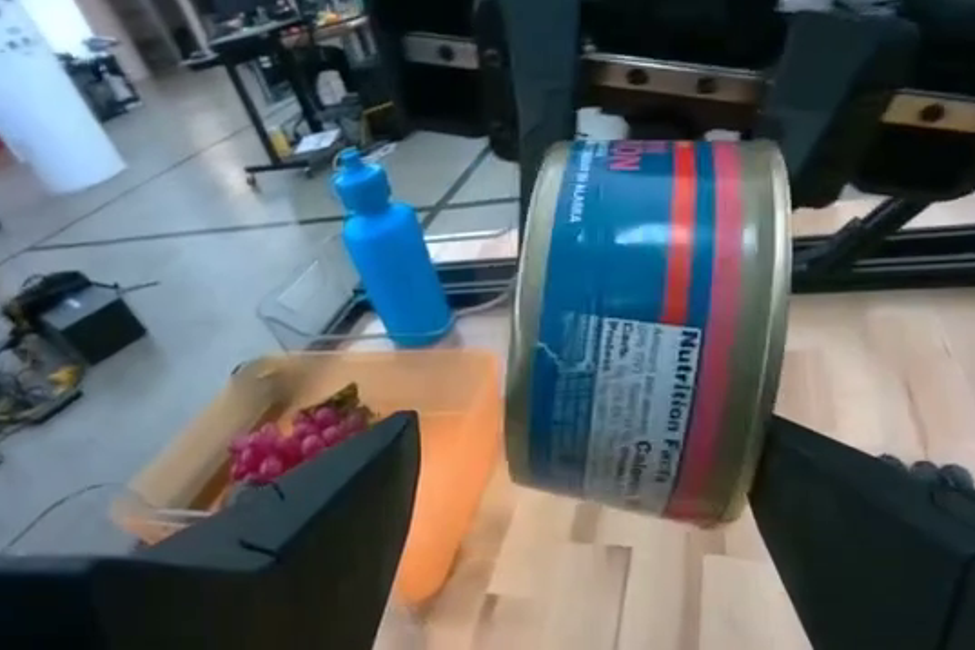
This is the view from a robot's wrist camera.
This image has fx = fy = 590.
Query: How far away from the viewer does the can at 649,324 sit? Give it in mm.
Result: Maybe 98mm.
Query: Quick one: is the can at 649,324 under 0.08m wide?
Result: Yes
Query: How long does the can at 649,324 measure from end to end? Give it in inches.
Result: Roughly 2.8in.
